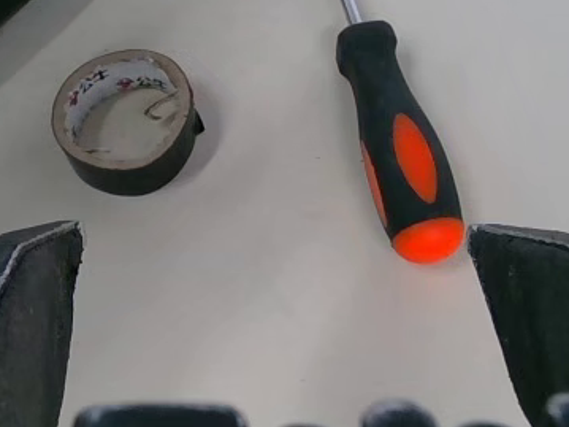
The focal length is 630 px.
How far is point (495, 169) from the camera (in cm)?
21.8
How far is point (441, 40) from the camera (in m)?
0.243
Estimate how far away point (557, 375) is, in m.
0.079
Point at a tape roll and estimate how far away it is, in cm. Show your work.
Location: (127, 119)
Opposite edges: (96, 57), (161, 188)
Apparent size = √((161 - 96)² + (188 - 57)²) = 146 px
True size ≈ 5.5 cm
Distance from the camera = focal length · true size / apparent size = 630 · 5.5 / 146 = 23.7 cm
